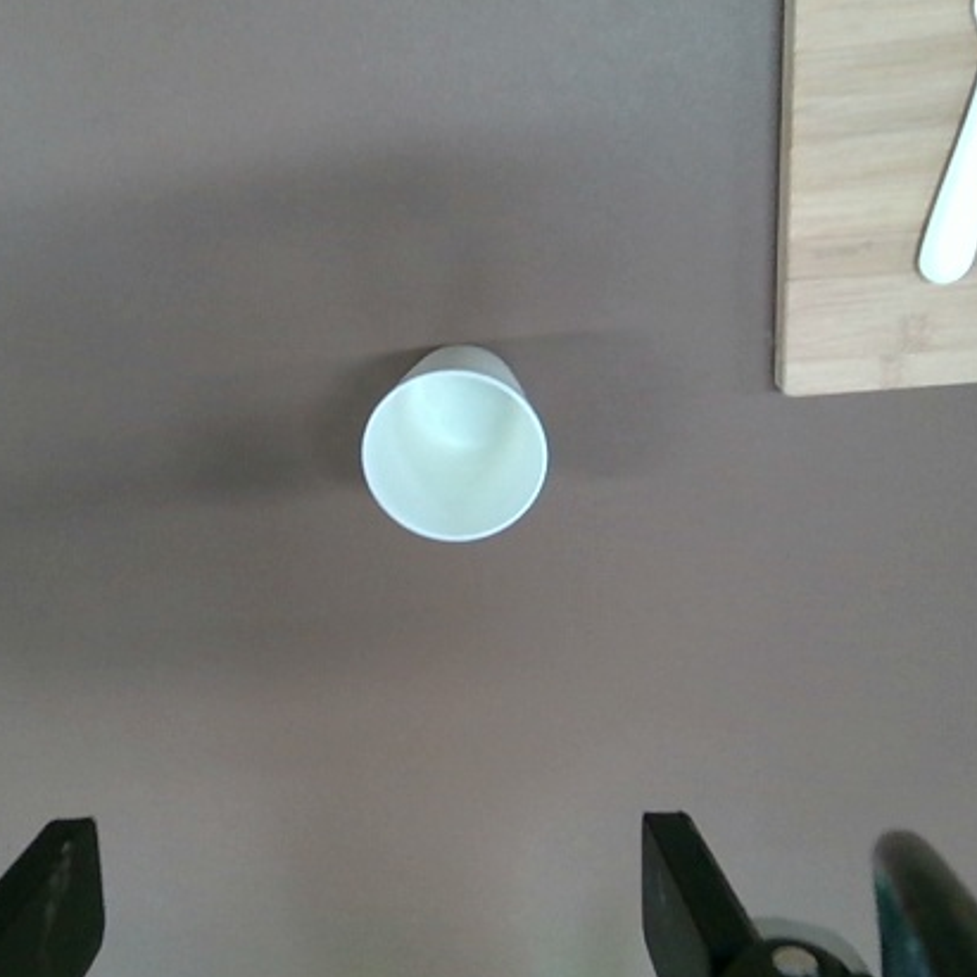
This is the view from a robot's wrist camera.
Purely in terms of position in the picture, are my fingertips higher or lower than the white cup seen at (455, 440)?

Lower

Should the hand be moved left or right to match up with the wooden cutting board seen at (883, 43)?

Right

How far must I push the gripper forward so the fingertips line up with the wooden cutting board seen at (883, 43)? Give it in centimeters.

23.1 centimeters

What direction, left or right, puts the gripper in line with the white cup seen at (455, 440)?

Right

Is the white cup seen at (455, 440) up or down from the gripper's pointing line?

Up

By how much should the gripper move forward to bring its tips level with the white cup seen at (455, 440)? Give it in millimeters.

299 millimeters

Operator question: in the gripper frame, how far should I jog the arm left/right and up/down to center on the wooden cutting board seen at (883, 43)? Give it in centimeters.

Right 19.7 centimeters and up 21.7 centimeters

